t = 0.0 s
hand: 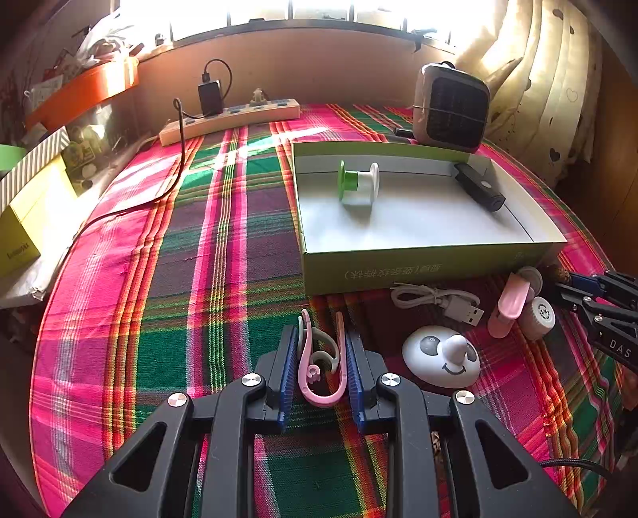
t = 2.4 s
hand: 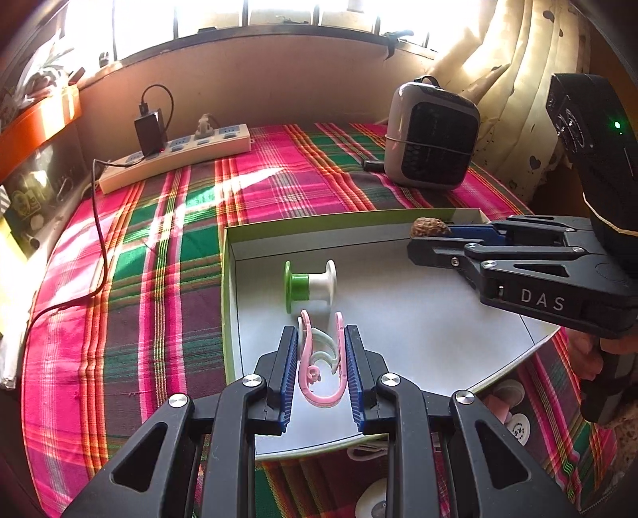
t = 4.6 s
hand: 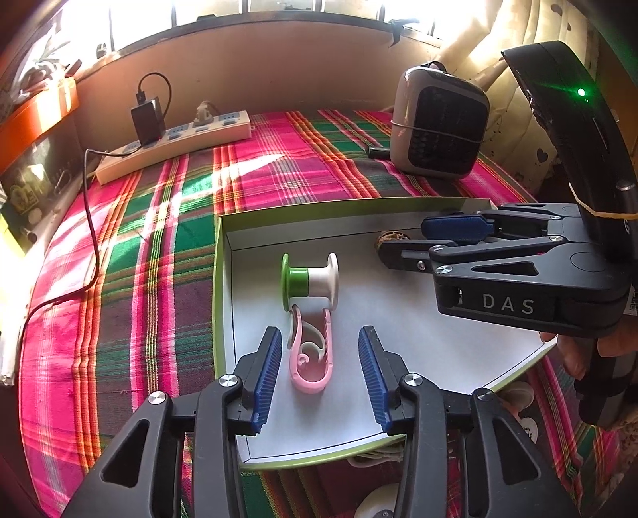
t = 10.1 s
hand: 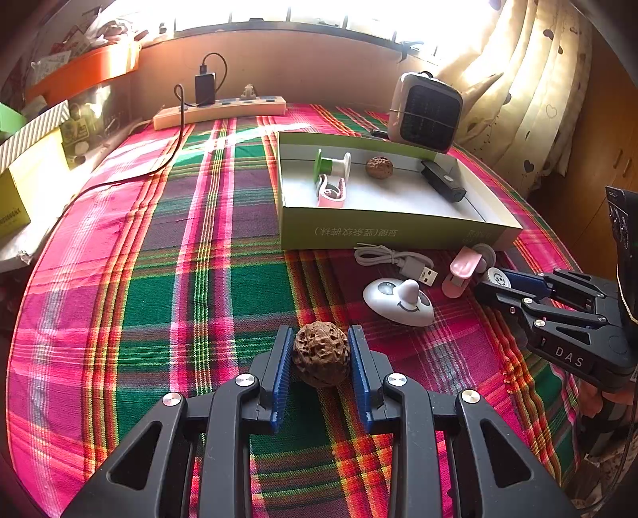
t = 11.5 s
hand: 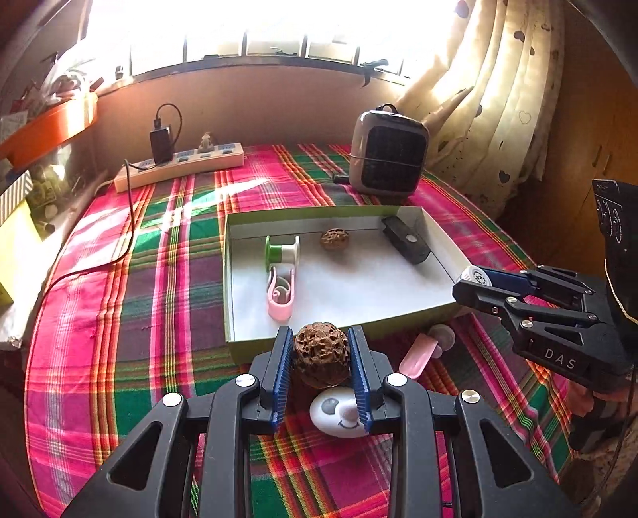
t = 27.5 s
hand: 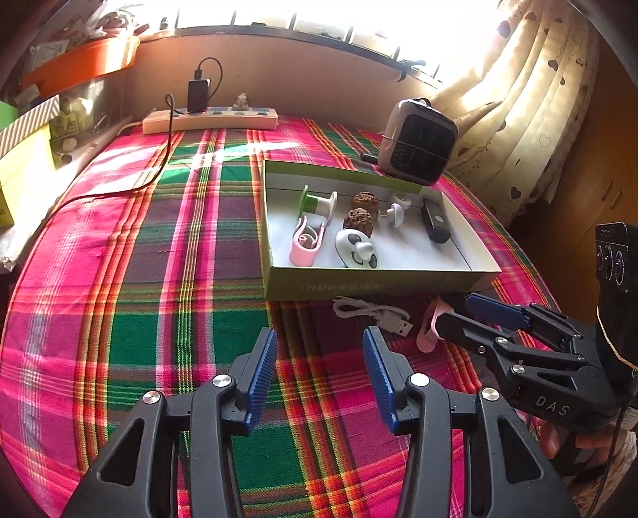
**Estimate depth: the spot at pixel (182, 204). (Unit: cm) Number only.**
21.0

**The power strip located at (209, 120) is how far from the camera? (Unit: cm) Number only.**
33.8

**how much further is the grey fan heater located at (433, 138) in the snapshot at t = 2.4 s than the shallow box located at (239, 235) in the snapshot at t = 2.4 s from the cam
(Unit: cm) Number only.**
5.5

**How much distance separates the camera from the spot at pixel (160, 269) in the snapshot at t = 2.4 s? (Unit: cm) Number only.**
17.9

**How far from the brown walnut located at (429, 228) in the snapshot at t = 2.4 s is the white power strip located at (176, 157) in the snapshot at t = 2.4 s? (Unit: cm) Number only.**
33.5

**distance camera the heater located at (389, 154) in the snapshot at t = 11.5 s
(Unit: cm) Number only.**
31.6

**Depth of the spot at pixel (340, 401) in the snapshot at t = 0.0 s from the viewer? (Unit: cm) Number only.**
10.7

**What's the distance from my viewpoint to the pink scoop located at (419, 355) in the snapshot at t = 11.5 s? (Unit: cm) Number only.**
16.4

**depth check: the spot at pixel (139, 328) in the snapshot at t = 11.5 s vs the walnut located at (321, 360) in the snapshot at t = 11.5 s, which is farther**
spot at pixel (139, 328) in the snapshot at t = 11.5 s

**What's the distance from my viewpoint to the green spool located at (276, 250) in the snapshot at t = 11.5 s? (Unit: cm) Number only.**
21.7

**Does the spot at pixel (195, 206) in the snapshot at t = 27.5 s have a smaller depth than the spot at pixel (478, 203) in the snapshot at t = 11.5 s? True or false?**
true

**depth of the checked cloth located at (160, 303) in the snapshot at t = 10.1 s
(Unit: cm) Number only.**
12.9

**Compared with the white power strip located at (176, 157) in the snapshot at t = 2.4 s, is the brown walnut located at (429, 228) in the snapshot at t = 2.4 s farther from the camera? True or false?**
false

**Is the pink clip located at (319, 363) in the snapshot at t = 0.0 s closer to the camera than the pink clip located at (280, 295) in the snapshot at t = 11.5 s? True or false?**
true

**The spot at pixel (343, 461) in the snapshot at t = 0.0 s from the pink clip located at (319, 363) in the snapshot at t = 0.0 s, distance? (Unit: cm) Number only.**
5.1

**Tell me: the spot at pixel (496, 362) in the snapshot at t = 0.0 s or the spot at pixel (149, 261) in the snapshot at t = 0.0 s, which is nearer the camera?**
spot at pixel (496, 362) in the snapshot at t = 0.0 s

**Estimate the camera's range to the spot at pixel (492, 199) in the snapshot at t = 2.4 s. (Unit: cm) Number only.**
30.5

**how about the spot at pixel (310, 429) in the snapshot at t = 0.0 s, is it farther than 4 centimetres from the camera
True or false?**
true

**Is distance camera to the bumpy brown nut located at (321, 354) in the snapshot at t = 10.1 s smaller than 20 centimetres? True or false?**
true

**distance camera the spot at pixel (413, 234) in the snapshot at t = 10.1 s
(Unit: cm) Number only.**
17.0

